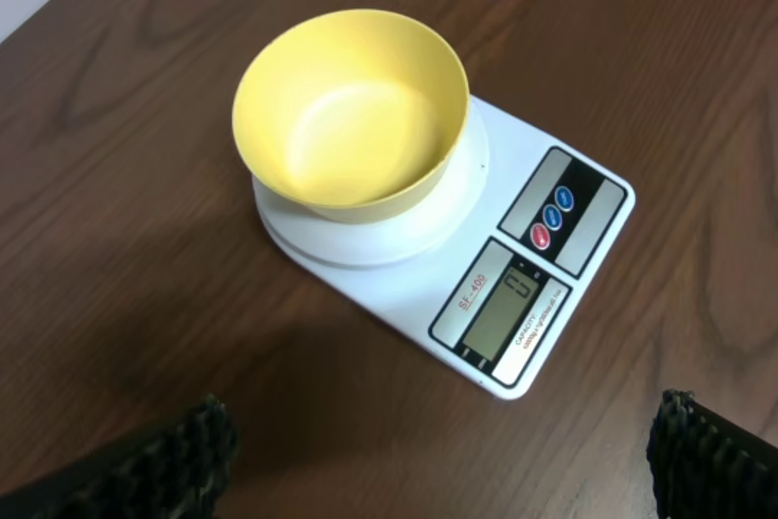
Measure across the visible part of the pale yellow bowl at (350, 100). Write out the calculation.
Real span: about 11.2 cm
Edges: (253, 62), (448, 156)
Span in the image = sqrt((448 - 253)^2 + (156 - 62)^2) = 216 px
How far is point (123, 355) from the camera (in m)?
0.28
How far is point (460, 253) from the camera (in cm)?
26.7
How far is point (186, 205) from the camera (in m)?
0.31
